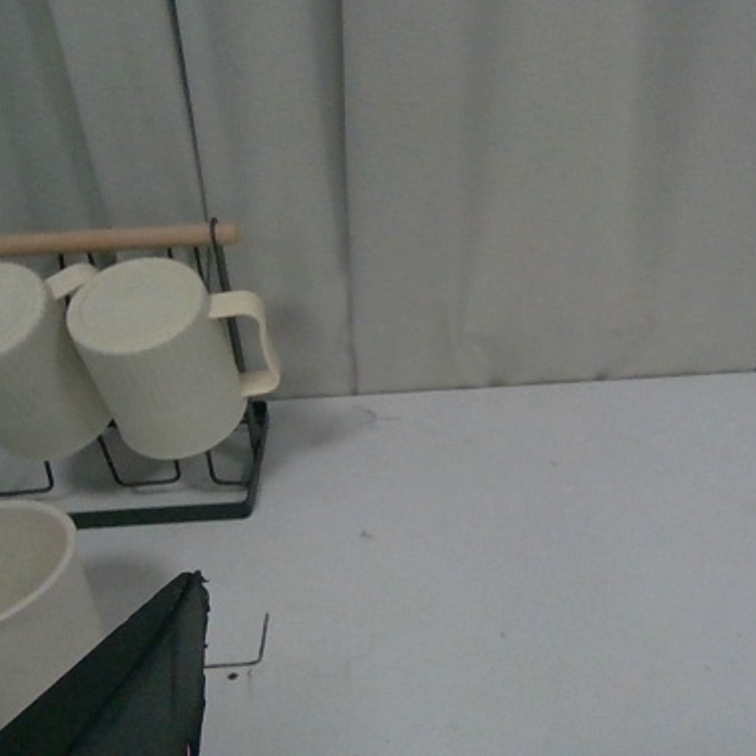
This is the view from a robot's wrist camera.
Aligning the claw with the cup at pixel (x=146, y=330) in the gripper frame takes 16.1 cm to the left and 10.9 cm down.
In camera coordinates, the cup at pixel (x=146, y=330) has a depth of 42.1 cm.
